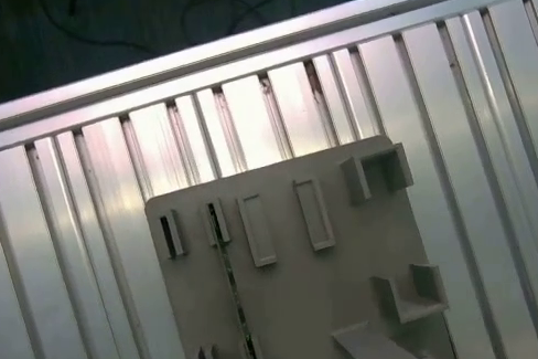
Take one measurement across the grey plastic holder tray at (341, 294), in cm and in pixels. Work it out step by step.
Physical size ≈ 19.9 cm
Edges: (182, 342), (438, 271)
Apparent size = √((438 - 182)² + (342 - 271)²) = 266 px
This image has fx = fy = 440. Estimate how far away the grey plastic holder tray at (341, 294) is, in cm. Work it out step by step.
Distance from the camera = focal length × physical size / apparent size = 440 × 19.9 / 266 = 32.9 cm
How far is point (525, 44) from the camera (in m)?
0.367
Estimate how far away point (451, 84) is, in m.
0.365
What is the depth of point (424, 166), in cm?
36.1
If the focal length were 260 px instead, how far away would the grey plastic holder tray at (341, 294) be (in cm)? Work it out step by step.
Distance from the camera = focal length × physical size / apparent size = 260 × 19.9 / 266 = 19.5 cm
